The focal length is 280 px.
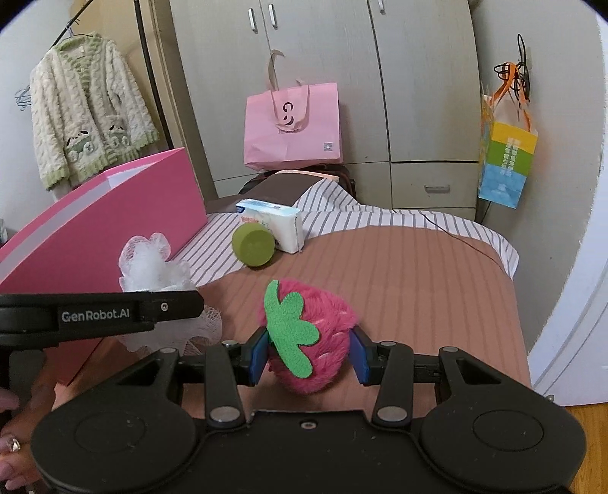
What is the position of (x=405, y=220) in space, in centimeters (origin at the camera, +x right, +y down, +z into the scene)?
(10.7, -5.3, 29.6)

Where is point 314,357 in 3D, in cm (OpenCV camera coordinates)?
(0.3, 4.3, 13.4)

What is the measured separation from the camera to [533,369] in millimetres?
478

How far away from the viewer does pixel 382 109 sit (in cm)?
82.8

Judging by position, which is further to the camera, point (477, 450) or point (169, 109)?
point (169, 109)

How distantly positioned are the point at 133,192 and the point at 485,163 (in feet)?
2.156

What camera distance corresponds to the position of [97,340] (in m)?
0.210

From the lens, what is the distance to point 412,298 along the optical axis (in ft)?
0.681

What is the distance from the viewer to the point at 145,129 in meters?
0.963

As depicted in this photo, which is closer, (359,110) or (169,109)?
(359,110)

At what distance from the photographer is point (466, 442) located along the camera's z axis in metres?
0.041

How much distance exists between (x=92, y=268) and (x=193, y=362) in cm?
19.9

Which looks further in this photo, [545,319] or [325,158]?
[325,158]

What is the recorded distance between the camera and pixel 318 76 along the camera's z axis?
0.790 metres

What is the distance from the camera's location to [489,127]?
48.1 centimetres

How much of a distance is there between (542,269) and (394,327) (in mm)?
532

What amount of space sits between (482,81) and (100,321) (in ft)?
3.732

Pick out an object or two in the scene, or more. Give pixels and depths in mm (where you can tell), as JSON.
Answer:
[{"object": "colourful bag", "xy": [504, 159], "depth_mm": 467}, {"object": "pink plush strawberry", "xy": [315, 342], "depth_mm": 133}, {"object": "knitted cardigan", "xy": [83, 113]}, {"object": "bed", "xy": [398, 274], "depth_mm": 231}, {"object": "pink paper bag", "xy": [292, 125], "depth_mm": 806}]
